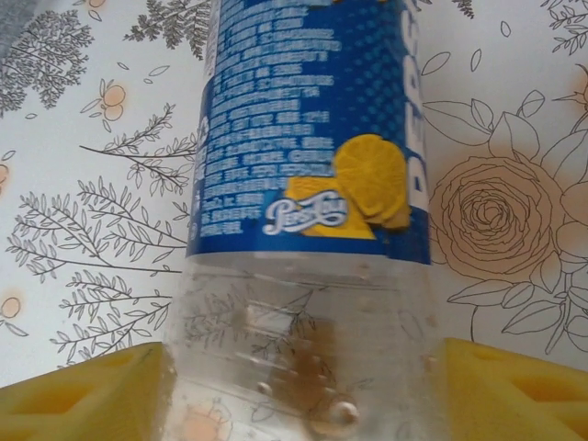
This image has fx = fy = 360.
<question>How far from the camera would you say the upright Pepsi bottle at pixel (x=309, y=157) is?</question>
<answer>Close to 6.9 cm.</answer>
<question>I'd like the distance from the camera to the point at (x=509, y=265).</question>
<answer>It's roughly 11.0 cm from the lens.</answer>
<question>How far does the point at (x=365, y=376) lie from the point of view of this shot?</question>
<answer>Close to 11.1 cm.</answer>
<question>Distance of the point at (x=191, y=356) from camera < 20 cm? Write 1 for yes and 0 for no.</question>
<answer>1</answer>
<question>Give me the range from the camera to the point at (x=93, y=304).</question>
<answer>Estimated at 13.3 cm.</answer>
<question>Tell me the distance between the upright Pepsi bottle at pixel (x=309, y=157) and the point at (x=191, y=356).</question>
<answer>The distance is about 8.8 cm.</answer>
